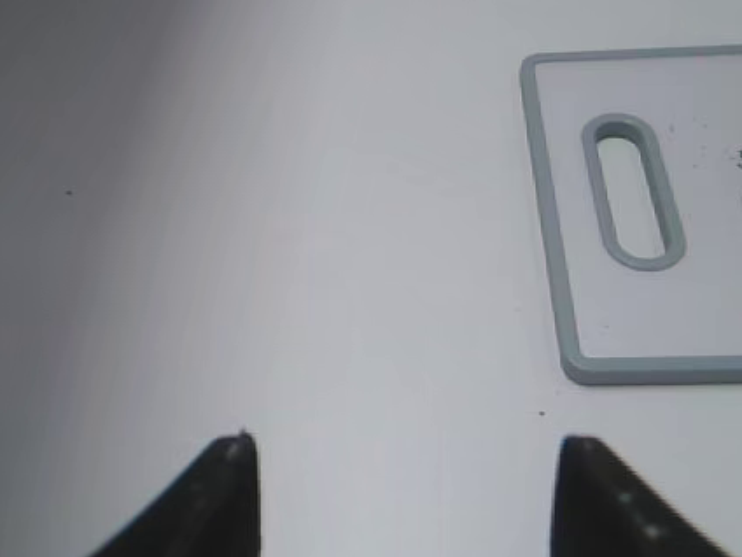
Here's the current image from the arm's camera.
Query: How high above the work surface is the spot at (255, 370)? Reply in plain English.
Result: Relative to the work surface, the height of the spot at (255, 370) is 0.0 inches.
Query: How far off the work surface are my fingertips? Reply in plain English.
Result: To bring its tips level with the work surface, the hand must descend 8.8 inches.
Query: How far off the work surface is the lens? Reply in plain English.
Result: The camera is 13.3 inches above the work surface.
